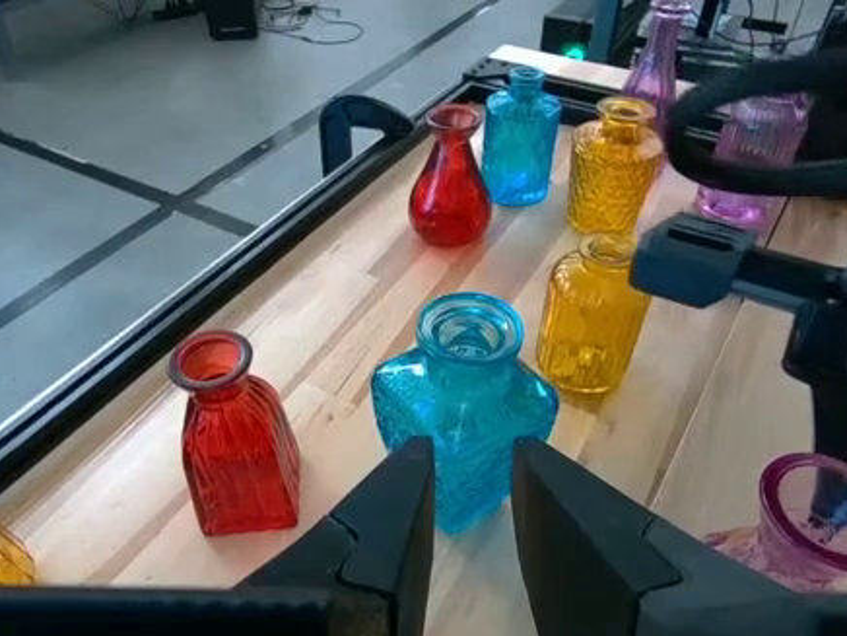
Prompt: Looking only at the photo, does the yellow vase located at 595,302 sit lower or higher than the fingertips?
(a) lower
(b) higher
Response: b

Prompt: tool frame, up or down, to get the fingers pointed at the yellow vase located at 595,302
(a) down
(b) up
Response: a

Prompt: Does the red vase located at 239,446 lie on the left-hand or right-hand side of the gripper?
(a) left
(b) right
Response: a

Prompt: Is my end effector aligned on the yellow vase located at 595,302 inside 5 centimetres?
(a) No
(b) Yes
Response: a

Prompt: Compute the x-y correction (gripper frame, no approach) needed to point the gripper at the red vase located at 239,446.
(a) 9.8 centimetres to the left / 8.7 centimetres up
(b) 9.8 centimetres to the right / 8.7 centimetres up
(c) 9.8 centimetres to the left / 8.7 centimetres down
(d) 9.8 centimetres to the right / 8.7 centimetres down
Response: c

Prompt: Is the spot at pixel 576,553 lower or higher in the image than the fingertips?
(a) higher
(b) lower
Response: b

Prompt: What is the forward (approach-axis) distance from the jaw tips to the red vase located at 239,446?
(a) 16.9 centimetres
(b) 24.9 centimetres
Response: a

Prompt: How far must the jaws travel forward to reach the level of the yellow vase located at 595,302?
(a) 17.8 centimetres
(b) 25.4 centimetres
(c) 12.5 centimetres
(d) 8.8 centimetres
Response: b

